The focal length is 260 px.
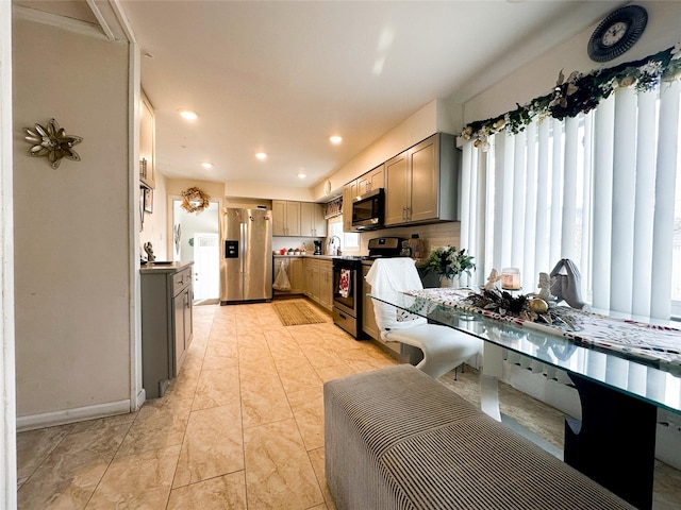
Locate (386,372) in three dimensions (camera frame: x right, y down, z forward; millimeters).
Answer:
(209, 530, 1179)

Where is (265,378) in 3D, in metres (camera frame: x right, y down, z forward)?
(-0.62, 1.03, 2.17)

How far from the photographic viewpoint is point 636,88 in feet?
4.41

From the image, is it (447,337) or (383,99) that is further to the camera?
(383,99)

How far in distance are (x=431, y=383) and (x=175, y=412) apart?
1.67 meters

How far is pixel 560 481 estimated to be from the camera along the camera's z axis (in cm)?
64

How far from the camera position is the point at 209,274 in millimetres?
7223

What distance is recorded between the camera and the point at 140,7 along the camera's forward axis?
4.91ft

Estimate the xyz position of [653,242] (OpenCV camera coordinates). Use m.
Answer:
(1.60, -0.06, 1.34)

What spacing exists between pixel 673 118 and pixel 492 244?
1157mm

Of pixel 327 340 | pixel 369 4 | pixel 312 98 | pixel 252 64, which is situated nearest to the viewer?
pixel 369 4

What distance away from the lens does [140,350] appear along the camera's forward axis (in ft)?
5.89

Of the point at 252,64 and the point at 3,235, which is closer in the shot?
the point at 3,235

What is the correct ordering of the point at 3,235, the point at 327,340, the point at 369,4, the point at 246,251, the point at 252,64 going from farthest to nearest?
the point at 246,251
the point at 327,340
the point at 252,64
the point at 369,4
the point at 3,235

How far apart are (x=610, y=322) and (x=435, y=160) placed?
1754 mm

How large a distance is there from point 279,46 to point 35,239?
1.92 meters

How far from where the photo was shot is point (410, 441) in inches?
30.5

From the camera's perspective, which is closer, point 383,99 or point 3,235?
point 3,235

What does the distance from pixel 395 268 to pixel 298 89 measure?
176cm

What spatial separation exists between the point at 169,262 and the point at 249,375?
139cm

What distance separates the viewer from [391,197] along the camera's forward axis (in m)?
3.04

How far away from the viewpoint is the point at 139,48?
1.79 meters

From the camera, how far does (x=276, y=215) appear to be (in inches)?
224
